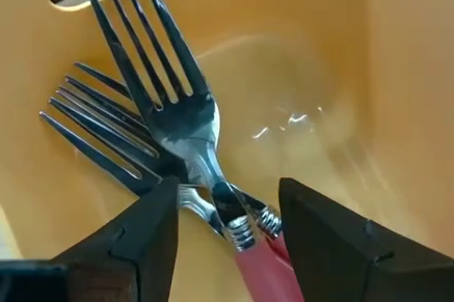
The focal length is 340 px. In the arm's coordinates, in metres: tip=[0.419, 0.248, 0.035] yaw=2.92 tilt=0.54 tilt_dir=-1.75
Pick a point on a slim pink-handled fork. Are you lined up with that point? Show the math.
Slim pink-handled fork: at (181, 120)
Where the gripper would land: (229, 191)
Offset right in the picture ≈ -0.015 m
Offset up in the picture ≈ 0.023 m
Picture right, in the arm's axes = (cos(yaw), sin(yaw)) = (cos(2.92), sin(2.92)) = (-0.976, 0.220)
Picture up, in the arm's axes = (-sin(yaw), cos(yaw)) = (-0.220, -0.976)
Move = offset right * picture right + offset up * picture up = -0.015 * (-0.976, 0.220) + 0.023 * (-0.220, -0.976) = (0.010, -0.026) m
Target = tip + move = (0.419, 0.248) + (0.010, -0.026) = (0.429, 0.222) m
Length of the move = sqrt(0.010^2 + (-0.026)^2) = 0.028 m
Lined up (within 0.02 m)? 0.028 >= 0.02, so no
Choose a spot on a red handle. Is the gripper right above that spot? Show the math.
Red handle: at (266, 270)
Where the gripper would land: (229, 191)
Offset right in the picture ≈ 0.013 m
Offset up in the picture ≈ -0.027 m
Picture right, in the arm's axes = (cos(yaw), sin(yaw)) = (cos(2.92), sin(2.92)) = (-0.976, 0.220)
Picture up, in the arm's axes = (-sin(yaw), cos(yaw)) = (-0.220, -0.976)
Move = offset right * picture right + offset up * picture up = 0.013 * (-0.976, 0.220) + (-0.027) * (-0.220, -0.976) = (-0.007, 0.029) m
Target = tip + move = (0.419, 0.248) + (-0.007, 0.029) = (0.412, 0.277) m
Length of the move = sqrt((-0.007)^2 + 0.029^2) = 0.030 m
Lined up (within 0.02 m)? 0.030 >= 0.02, so no
